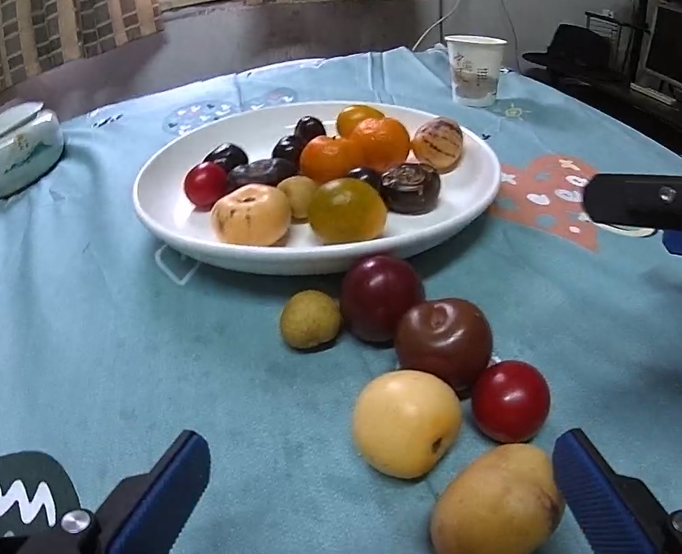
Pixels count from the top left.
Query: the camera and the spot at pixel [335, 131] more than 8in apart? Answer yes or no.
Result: yes
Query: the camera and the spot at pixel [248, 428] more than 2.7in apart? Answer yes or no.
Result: yes
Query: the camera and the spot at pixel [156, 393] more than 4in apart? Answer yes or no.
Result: yes
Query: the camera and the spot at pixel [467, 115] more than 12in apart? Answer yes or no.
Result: yes
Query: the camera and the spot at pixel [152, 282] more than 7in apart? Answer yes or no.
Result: yes
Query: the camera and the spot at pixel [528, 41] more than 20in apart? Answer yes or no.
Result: yes
